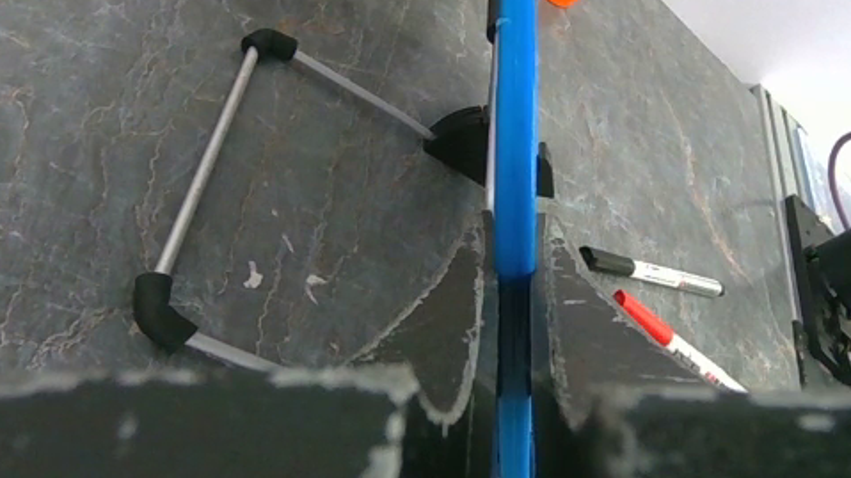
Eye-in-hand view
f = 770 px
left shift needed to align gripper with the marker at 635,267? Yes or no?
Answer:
no
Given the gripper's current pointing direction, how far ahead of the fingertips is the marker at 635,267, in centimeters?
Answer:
14.2
